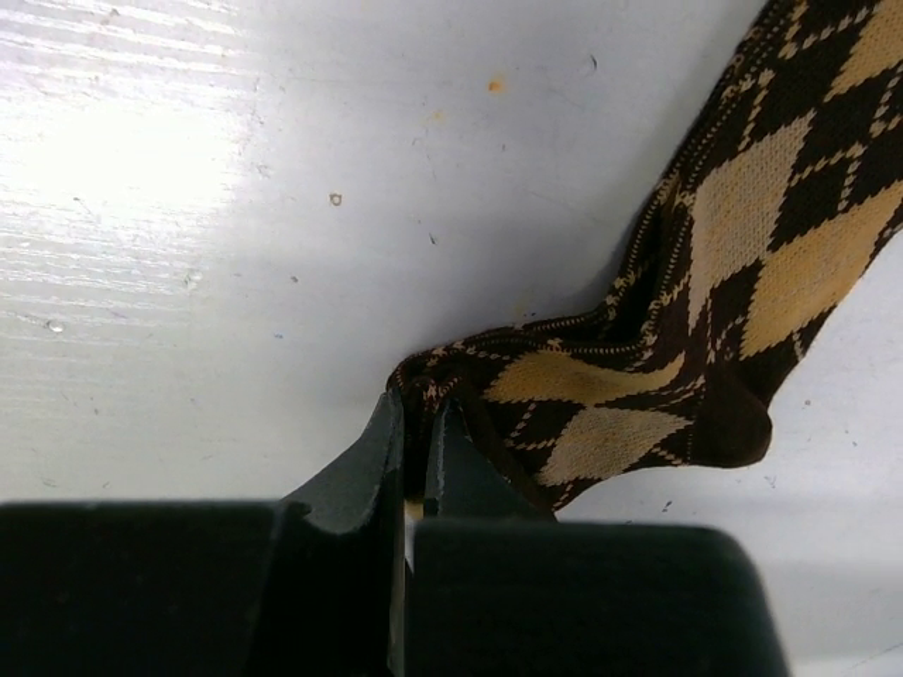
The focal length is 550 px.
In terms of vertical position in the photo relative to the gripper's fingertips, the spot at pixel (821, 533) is further down.
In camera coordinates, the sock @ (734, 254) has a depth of 148mm.
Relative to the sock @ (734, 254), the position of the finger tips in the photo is lower.
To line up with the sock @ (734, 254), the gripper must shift right.
